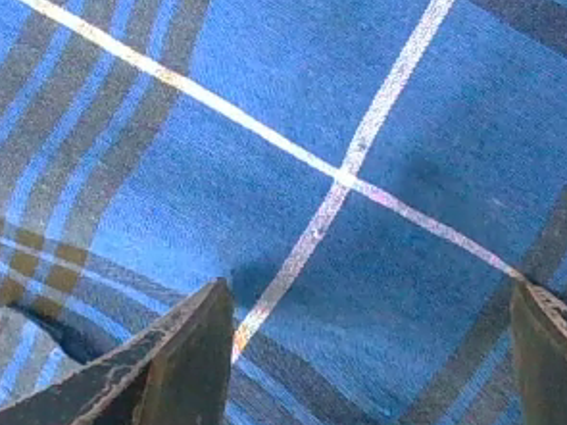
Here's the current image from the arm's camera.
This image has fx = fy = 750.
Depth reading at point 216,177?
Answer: 0.149 metres
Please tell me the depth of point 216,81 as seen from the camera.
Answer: 0.144 metres
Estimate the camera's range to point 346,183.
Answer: 0.143 metres
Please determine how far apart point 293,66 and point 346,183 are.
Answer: 0.024 metres
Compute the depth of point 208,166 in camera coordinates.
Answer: 0.149 metres
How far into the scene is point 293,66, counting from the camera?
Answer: 0.138 metres
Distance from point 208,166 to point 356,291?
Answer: 0.038 metres
